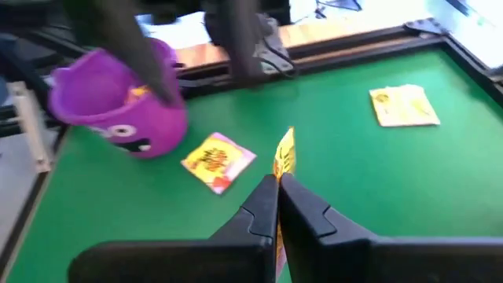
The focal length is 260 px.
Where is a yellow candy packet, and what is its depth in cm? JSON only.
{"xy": [402, 106], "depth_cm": 39.8}
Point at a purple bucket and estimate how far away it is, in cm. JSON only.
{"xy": [142, 126], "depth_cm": 32.6}
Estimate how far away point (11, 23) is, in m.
0.145
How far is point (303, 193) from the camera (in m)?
0.083
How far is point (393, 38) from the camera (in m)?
0.493
